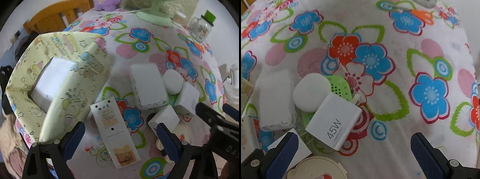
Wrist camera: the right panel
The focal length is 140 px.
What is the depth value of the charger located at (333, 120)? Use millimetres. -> ~153 millimetres
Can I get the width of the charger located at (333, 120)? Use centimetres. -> ~4.6 centimetres
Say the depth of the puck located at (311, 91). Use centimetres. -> ~17.6 centimetres
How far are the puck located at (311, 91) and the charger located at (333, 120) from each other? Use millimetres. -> ~53 millimetres
